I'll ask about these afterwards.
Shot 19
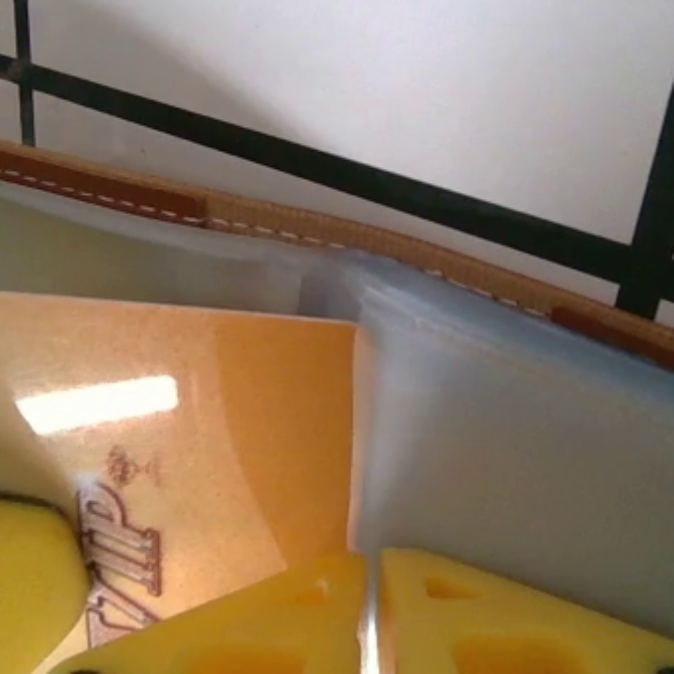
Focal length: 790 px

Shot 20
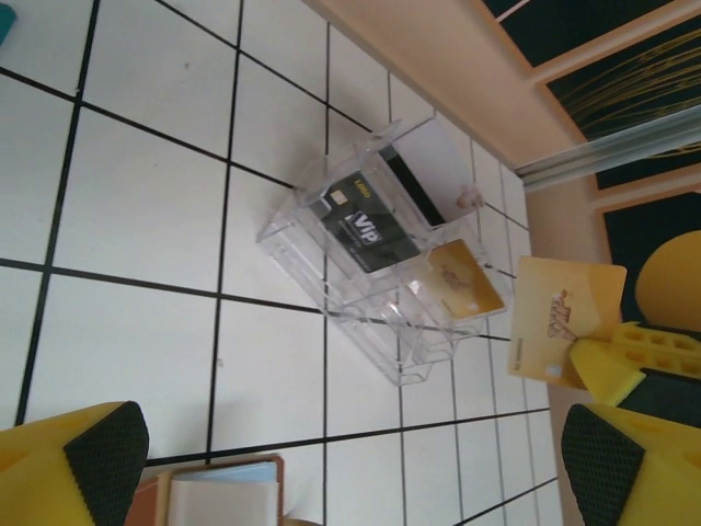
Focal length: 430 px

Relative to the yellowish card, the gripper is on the left.
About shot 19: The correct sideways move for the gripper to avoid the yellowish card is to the right.
